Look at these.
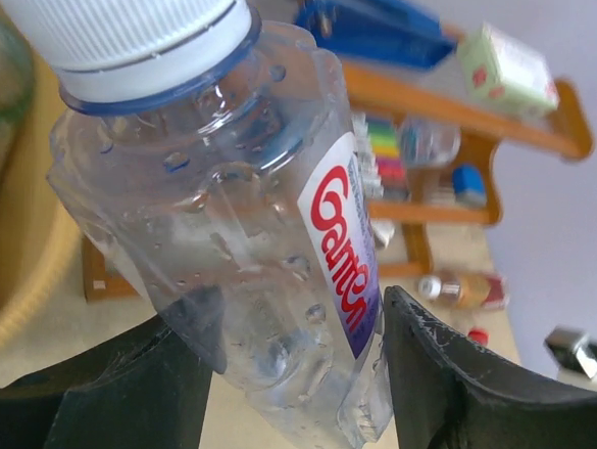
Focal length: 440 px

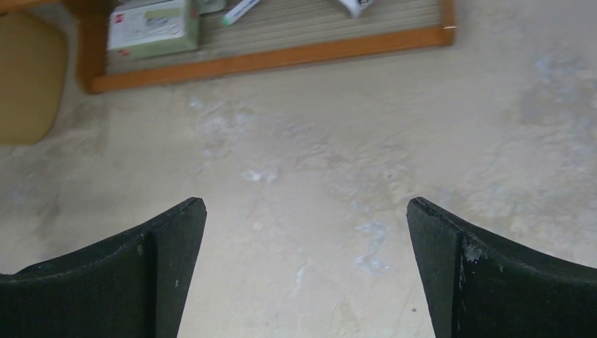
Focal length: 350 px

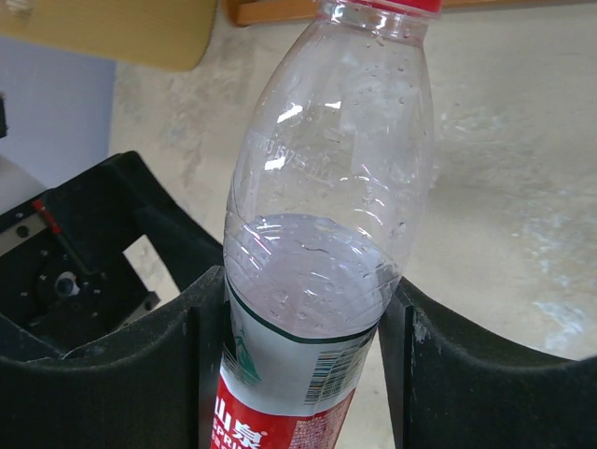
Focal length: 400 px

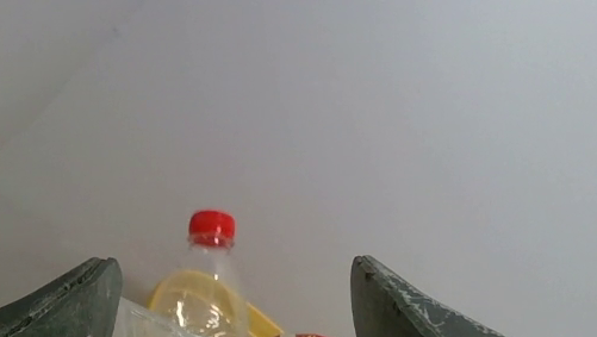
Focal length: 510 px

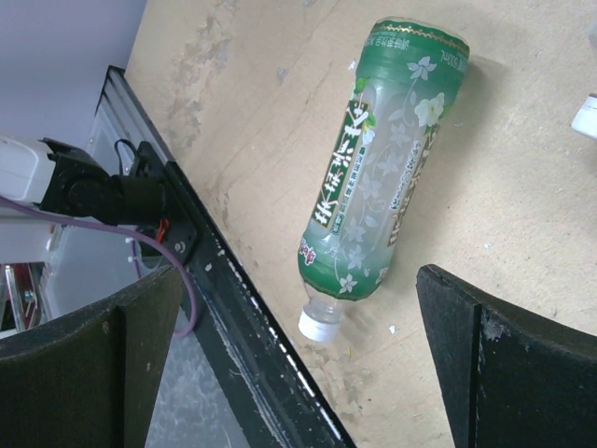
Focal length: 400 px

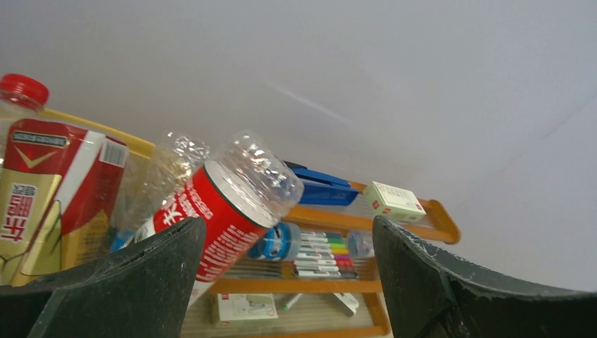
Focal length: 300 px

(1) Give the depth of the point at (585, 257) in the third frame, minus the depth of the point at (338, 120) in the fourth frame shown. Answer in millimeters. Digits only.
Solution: -215
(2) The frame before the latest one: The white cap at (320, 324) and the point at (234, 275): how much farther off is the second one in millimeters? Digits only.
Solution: 141
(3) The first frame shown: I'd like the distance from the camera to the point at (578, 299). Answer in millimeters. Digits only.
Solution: 755
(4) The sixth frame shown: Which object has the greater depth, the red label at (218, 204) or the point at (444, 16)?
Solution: point at (444, 16)
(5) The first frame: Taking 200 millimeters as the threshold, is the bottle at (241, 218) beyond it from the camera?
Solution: No
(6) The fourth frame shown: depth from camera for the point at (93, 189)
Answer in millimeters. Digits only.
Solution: 431
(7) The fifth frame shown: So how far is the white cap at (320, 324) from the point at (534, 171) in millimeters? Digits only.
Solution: 171
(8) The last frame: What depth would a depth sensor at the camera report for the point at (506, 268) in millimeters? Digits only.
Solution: 776
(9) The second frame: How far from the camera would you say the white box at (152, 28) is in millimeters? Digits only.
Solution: 430
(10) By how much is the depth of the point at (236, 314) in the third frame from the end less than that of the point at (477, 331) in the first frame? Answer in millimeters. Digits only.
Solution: 375
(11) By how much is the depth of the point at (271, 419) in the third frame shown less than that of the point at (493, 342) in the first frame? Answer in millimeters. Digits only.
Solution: 656
